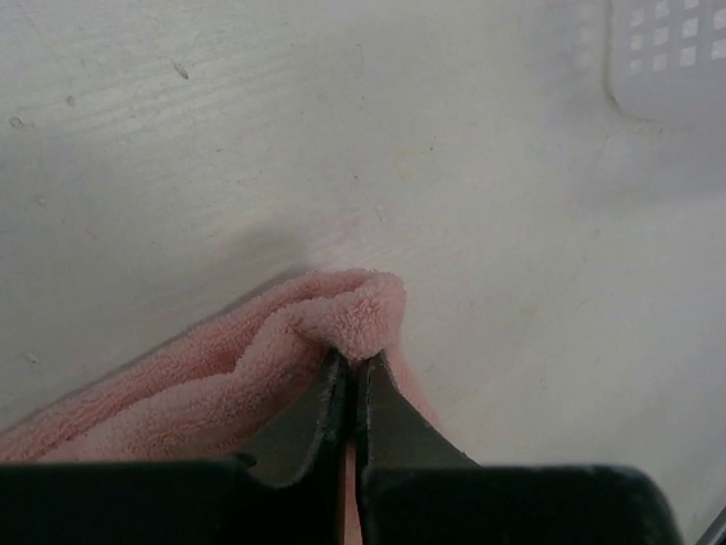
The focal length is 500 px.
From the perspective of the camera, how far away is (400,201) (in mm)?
190

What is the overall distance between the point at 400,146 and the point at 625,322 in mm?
184

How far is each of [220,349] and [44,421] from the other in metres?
0.05

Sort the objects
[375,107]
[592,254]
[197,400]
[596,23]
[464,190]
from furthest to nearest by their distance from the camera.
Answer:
[592,254] → [596,23] → [464,190] → [375,107] → [197,400]

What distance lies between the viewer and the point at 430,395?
0.21 metres

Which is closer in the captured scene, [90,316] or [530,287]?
[90,316]

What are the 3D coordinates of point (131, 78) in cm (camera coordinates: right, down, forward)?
(-6.4, -5.3, 14.0)

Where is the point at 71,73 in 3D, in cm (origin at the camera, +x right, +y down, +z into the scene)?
(-7.6, -5.2, 13.3)

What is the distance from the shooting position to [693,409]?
34.3 centimetres

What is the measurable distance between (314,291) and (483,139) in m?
0.10

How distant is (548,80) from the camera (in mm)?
218

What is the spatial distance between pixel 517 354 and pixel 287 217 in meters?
0.14

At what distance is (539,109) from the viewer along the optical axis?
21.8 cm

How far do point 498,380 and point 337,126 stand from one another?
5.51 inches

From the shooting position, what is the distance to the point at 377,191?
0.18 m

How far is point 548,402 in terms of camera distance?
10.12 inches

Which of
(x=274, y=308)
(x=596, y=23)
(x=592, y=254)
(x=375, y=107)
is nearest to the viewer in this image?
(x=274, y=308)

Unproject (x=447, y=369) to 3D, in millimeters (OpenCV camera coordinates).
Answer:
(37, 42, 217)

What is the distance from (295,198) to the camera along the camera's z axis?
169 millimetres

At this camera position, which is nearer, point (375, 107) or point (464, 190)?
point (375, 107)

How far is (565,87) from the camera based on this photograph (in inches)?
8.81

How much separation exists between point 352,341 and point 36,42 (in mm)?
110

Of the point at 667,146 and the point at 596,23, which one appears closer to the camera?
the point at 596,23
